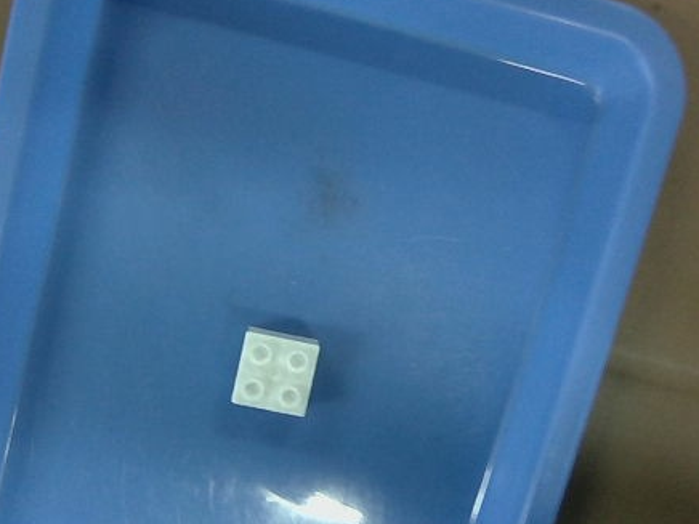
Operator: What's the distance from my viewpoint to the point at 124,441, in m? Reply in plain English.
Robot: Along the camera's viewing axis, the point at 124,441 is 0.332 m out.
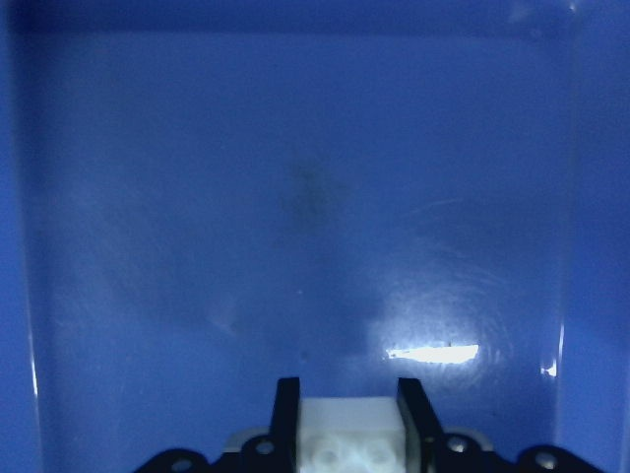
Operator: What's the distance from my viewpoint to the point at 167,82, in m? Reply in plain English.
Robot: Along the camera's viewing axis, the point at 167,82 is 0.171 m out.
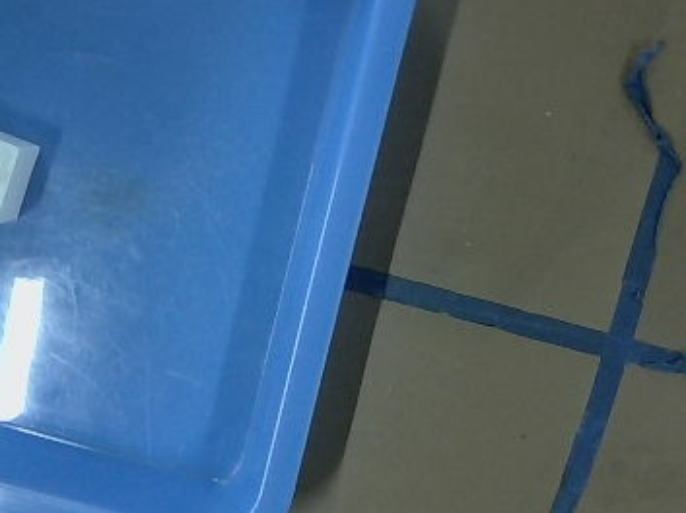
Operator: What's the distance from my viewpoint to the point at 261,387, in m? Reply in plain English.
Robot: Along the camera's viewing axis, the point at 261,387 is 0.372 m out.
